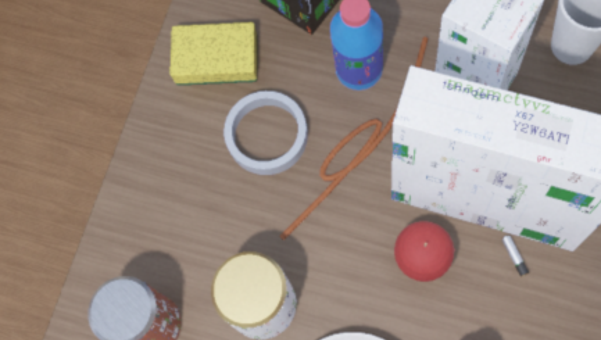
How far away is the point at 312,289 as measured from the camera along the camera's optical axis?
0.985 meters

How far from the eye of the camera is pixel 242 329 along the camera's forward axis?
0.890 meters

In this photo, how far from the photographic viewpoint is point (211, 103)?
3.466 feet

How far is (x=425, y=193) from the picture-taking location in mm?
936

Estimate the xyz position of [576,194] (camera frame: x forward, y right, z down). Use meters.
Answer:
(0.785, 0.242, 0.022)

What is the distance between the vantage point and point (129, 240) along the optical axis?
1.019 meters

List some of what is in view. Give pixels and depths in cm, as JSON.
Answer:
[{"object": "box", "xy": [487, 28], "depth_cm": 84.3}]

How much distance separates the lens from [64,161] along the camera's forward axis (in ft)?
5.953

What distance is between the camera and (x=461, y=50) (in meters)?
0.898

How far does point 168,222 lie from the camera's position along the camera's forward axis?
102.0cm

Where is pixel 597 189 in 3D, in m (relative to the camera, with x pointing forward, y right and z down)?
(0.753, 0.250, 0.016)
